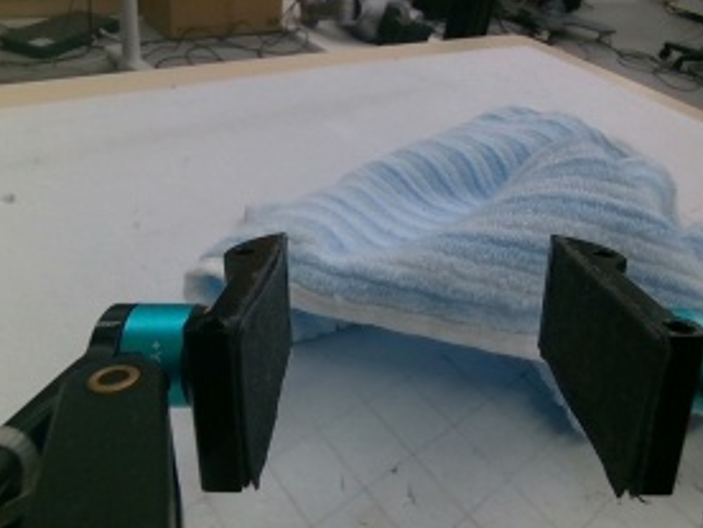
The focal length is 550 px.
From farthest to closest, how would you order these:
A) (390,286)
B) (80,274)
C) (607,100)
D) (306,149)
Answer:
(607,100) > (306,149) > (80,274) > (390,286)

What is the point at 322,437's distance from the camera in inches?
6.84

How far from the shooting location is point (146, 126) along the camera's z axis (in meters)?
0.312

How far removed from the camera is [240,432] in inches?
2.89

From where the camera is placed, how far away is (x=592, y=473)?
178 millimetres

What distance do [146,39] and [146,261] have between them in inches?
85.52

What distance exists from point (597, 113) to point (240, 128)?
29.6cm

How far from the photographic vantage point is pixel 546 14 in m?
3.257

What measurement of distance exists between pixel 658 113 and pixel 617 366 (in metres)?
0.480

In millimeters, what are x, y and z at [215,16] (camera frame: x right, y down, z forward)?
(-545, -993, 2194)

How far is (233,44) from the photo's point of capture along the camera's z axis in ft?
7.167

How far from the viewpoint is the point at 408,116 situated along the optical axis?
1.240 ft

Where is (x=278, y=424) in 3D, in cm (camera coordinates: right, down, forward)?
(-2.3, 5.0, 17.5)

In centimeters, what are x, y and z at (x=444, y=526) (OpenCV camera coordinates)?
(2.7, 7.4, 15.7)

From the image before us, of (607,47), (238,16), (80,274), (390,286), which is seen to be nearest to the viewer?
(390,286)

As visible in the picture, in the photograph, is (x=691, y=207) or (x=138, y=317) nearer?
(x=138, y=317)

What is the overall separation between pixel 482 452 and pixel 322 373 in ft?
0.194

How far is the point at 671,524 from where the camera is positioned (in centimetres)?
16.8

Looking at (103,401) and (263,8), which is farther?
(263,8)

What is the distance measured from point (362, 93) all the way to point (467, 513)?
309 millimetres

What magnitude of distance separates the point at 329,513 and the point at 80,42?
215.3cm

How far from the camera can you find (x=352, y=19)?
90.94 inches

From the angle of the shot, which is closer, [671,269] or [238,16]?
[671,269]
